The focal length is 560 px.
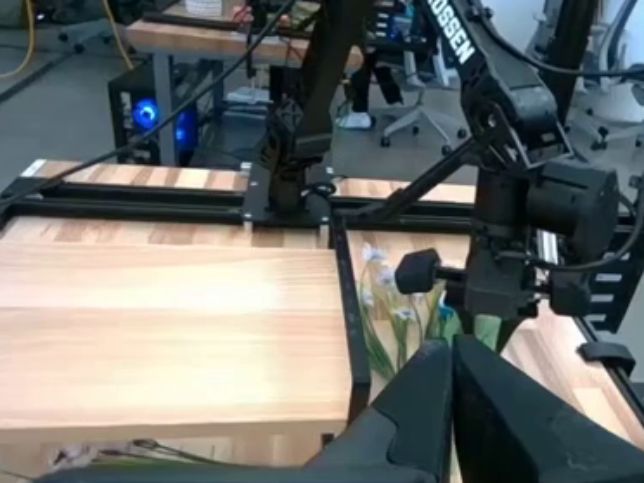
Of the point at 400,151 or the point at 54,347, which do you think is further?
the point at 400,151

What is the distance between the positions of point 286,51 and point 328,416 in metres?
1.82

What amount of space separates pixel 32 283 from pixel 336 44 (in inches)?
16.04

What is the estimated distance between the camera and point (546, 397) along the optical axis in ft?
0.24

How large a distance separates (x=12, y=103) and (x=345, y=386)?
382.0cm

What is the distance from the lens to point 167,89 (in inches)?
82.82

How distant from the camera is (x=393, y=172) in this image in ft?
9.75

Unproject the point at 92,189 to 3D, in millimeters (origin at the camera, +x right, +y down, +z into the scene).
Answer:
(-328, -74, 870)

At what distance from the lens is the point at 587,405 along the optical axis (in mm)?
537

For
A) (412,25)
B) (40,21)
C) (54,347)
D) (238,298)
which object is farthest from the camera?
(40,21)

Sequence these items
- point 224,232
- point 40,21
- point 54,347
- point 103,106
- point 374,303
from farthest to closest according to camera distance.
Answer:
point 40,21
point 103,106
point 224,232
point 374,303
point 54,347

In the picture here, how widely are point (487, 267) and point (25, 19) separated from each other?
4868 millimetres

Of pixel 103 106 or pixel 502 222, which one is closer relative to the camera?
pixel 502 222

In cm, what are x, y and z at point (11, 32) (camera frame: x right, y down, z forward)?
(-229.4, -156.2, 459.9)

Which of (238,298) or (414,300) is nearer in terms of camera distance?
(238,298)

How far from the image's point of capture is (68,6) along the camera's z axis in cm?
429.2

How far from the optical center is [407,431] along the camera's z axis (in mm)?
65

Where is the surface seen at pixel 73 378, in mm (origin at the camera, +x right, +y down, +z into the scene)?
(-144, 81, 349)

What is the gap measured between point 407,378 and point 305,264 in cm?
39.2

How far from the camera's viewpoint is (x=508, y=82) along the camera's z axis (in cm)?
48.0

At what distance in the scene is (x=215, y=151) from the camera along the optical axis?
114.70 inches

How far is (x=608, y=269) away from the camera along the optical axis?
0.86 metres

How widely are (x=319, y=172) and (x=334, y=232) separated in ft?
1.37
